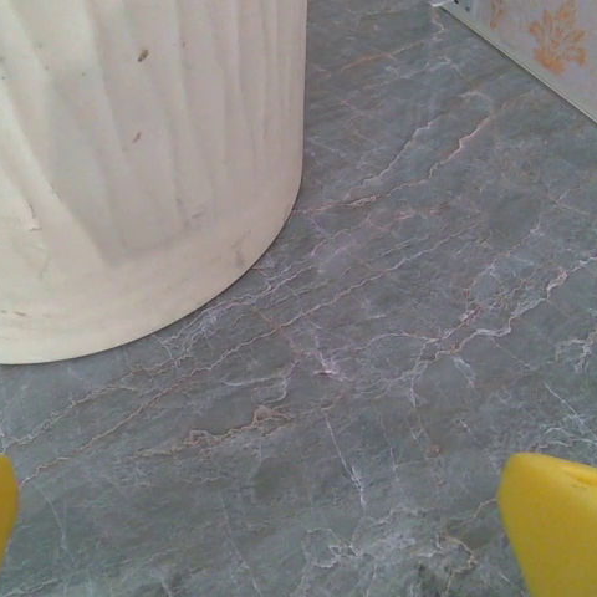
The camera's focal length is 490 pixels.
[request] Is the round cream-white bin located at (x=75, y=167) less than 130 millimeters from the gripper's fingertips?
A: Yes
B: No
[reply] A
